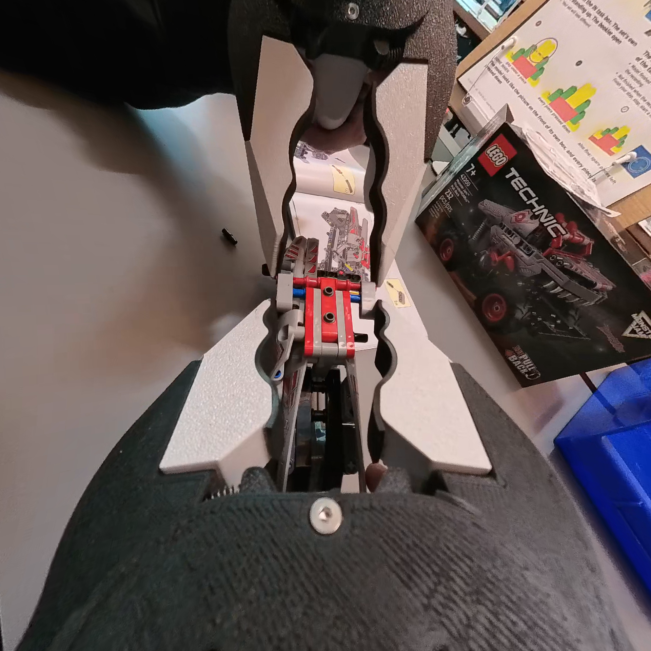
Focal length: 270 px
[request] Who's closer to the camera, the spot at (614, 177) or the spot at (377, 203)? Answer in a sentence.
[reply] Weighing the spot at (614, 177) against the spot at (377, 203) for camera distance, the nearer is the spot at (377, 203).
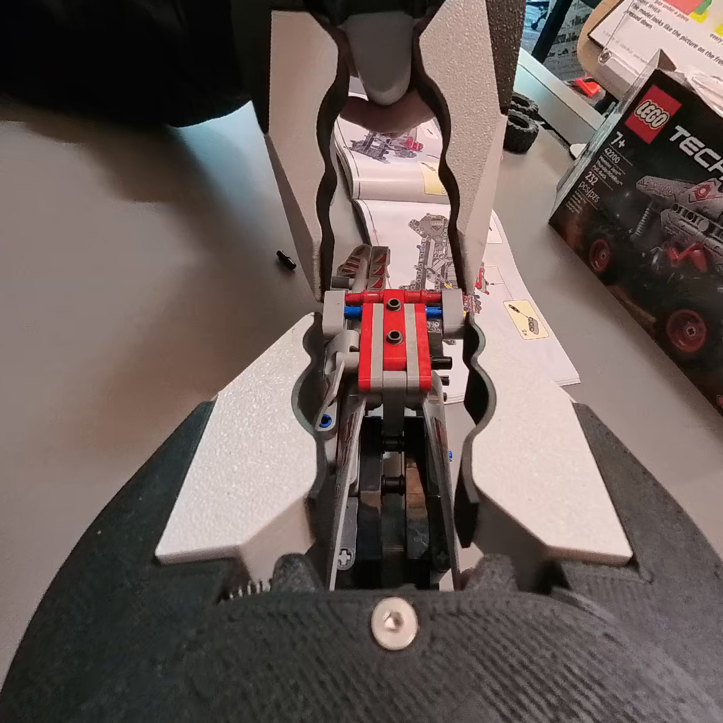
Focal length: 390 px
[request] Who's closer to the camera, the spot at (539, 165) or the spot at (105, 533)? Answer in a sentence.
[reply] Weighing the spot at (539, 165) against the spot at (105, 533) for camera distance, the nearer is the spot at (105, 533).
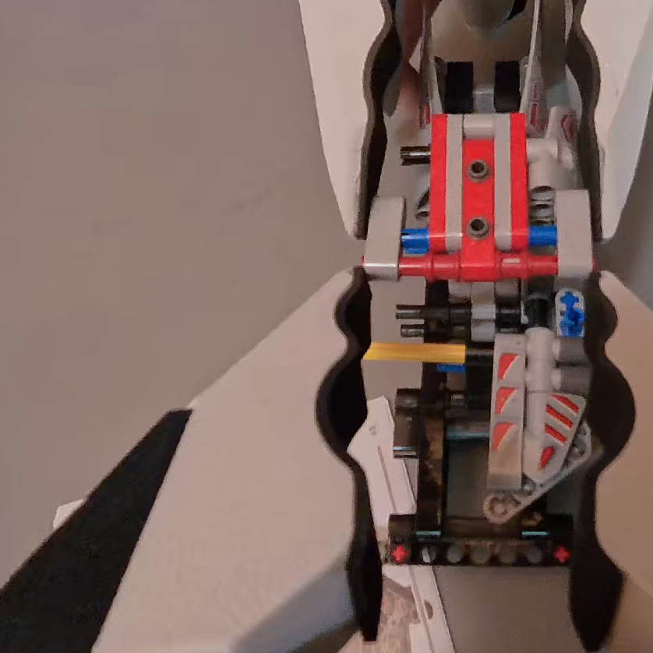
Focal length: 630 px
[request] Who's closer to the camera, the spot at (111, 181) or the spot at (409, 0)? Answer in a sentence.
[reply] Weighing the spot at (111, 181) against the spot at (409, 0) for camera distance, the nearer is the spot at (409, 0).
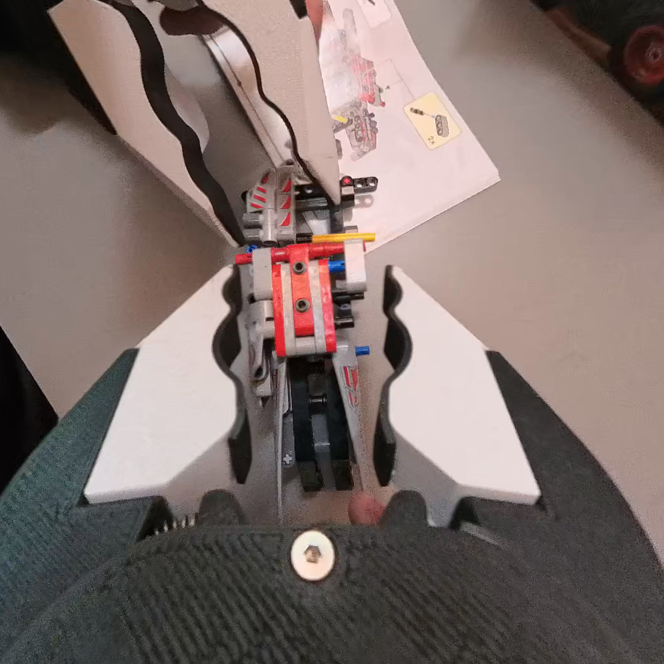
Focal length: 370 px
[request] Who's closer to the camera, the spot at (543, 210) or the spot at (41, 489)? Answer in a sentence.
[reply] Weighing the spot at (543, 210) against the spot at (41, 489) for camera distance, the nearer is the spot at (41, 489).
